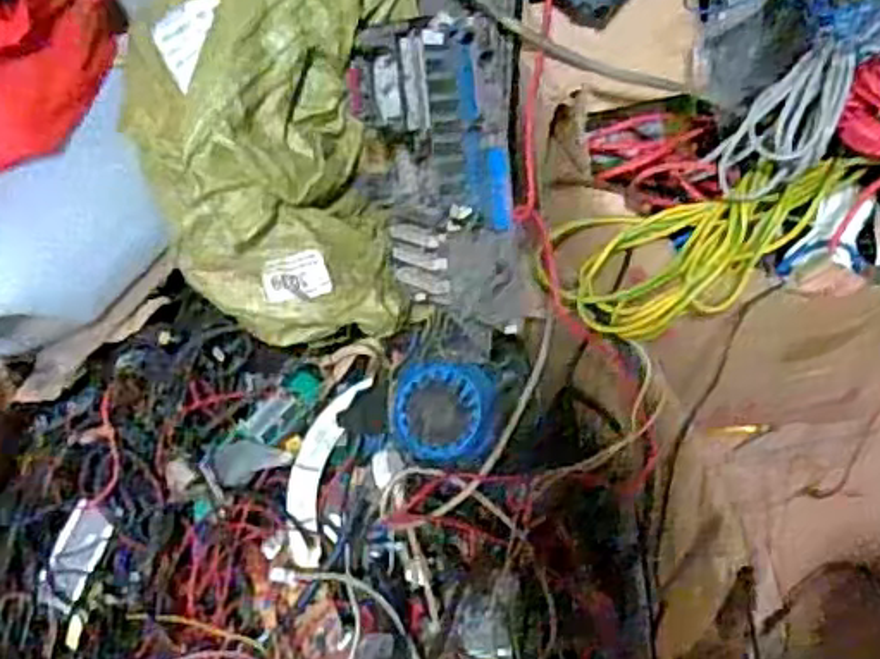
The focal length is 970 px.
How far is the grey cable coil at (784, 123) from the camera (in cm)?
71.2
